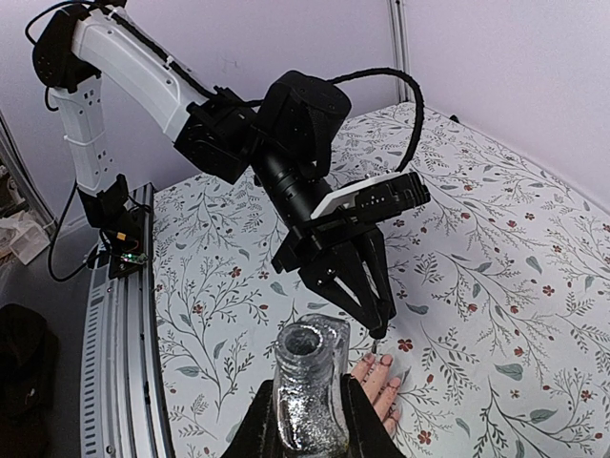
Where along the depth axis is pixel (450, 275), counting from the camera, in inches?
Around 14.9 in
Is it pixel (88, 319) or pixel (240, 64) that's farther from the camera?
Pixel (240, 64)
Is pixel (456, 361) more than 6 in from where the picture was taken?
Yes
